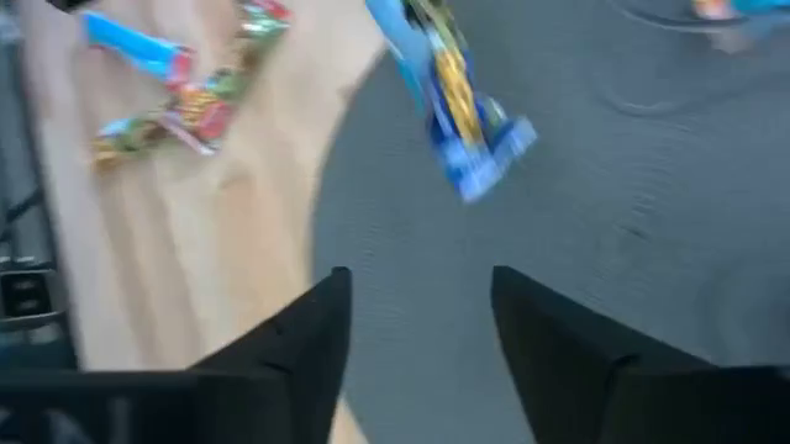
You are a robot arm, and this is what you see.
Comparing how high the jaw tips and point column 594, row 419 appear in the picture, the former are higher.
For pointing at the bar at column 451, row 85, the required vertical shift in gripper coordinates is up.
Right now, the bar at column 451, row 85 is 6.6cm from the gripper tips.
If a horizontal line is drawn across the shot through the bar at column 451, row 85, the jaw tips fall below it.
